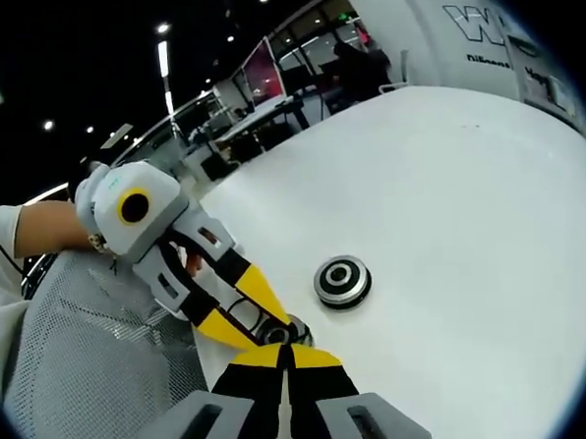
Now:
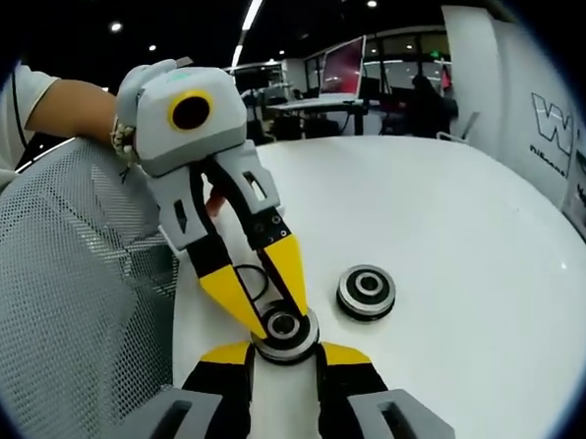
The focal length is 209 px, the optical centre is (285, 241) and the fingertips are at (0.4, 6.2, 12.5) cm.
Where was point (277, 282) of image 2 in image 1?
[258, 307]
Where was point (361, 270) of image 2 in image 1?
[329, 265]
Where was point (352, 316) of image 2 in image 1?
[335, 308]
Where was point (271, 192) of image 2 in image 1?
[224, 236]
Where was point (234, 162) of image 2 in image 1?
[188, 224]
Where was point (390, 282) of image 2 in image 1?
[360, 264]
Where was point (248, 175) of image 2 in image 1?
[202, 230]
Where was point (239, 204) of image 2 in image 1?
[206, 257]
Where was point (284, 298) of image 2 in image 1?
[270, 316]
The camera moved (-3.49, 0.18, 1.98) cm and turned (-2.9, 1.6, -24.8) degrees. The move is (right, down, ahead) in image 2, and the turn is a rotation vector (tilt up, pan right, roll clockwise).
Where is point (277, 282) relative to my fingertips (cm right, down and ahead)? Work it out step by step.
Same point in image 1: (258, 307)
Lens distortion: small
Corrected for the turn = (258, 307) rotated by (2.9, -1.6, 24.8) degrees = (230, 278)
Disparity in x = 230 − 277 = -47 px
Pixels from centre = 230 − 285 = -55 px
Depth = (focal length × move right − pixels from centre × move ahead) ÷ disparity = (209 × (-3.49) − (-55) × 1.98) ÷ (-47) = (-729.41 − (-108.9)) ÷ (-47) = -620.51 ÷ (-47) = 13.2 cm
Right of the camera = (x − centre x) × depth ÷ focal length = (277 − 285) × 13.2 ÷ 209 = -0.5 cm
Down from the camera = (y − centre y) × depth ÷ focal length = (282 − 241) × 13.2 ÷ 209 = 2.6 cm
Offset = (right, down, depth) − fingertips = (-0.5, 2.6, 13.2) − (0.4, 6.2, 12.5) = (-0.9, -3.6, 0.7) cm
Between the fingers? no
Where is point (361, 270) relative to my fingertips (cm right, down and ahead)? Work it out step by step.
Same point in image 1: (329, 265)
Lens distortion: small
Corrected for the turn = (329, 265) rotated by (2.9, -1.6, 24.8) degrees = (311, 269)
Disparity in x = 311 − 361 = -50 px
Pixels from centre = 311 − 285 = 26 px
Depth = (focal length × move right − pixels from centre × move ahead) ÷ disparity = (209 × (-3.49) − 26 × 1.98) ÷ (-50) = (-729.41 − 51.48) ÷ (-50) = -780.89 ÷ (-50) = 15.6 cm
Right of the camera ≈ 6.0 cm
Down from the camera ≈ 2.3 cm
Offset = (right, down, depth) − fingertips = (6.0, 2.3, 15.6) − (0.4, 6.2, 12.5) = (5.6, -3.9, 3.1) cm
Between the fingers? no
